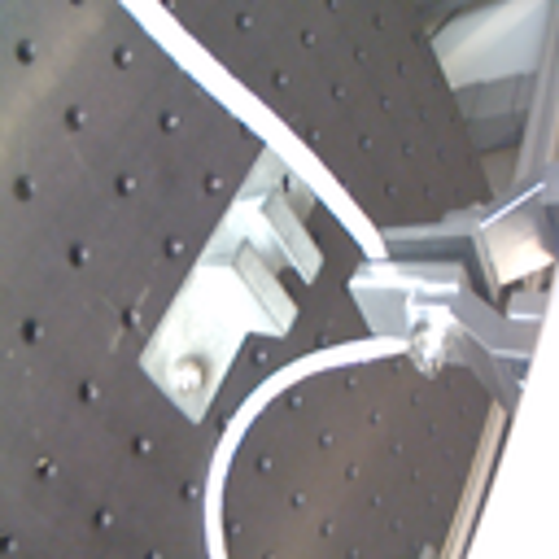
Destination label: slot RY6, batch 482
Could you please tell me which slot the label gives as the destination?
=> Slot RY6
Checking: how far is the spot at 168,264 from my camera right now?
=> 16.6 centimetres
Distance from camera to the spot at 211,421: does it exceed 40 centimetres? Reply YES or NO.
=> NO
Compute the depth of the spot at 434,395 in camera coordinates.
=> 26.5 centimetres
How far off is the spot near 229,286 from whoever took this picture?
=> 15.9 centimetres
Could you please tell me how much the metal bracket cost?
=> I'm sorry, but the photo can't show what the bracket cost.
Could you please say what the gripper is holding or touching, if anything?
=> The grey gripper appears to be holding a white cable.
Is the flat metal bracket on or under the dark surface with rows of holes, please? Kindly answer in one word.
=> On
